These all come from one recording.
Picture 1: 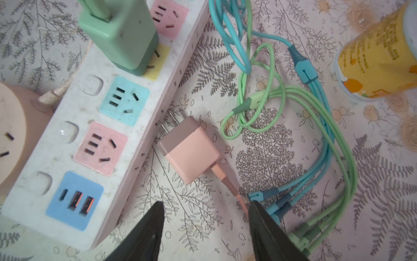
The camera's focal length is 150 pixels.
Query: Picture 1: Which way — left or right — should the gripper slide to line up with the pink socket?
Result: left
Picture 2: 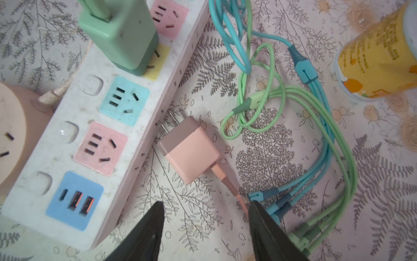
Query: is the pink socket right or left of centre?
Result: left
